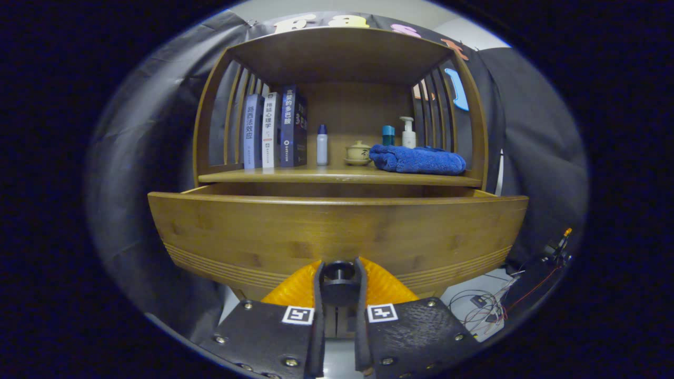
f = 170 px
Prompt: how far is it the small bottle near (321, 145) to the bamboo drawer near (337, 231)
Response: 39.2cm

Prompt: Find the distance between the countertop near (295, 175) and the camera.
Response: 24.0cm

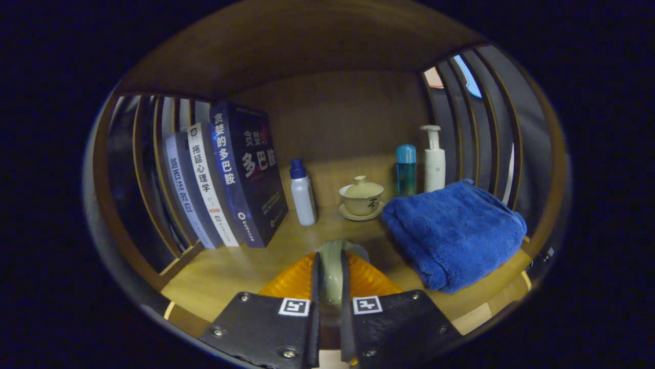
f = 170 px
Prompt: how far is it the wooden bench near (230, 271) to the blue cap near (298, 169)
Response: 22.1cm

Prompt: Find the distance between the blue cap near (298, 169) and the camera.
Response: 28.0cm

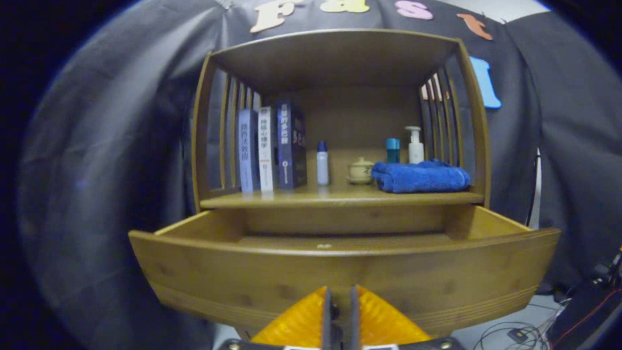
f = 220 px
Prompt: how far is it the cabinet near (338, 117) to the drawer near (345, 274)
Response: 63.5cm

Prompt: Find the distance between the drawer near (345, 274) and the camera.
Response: 13.1cm

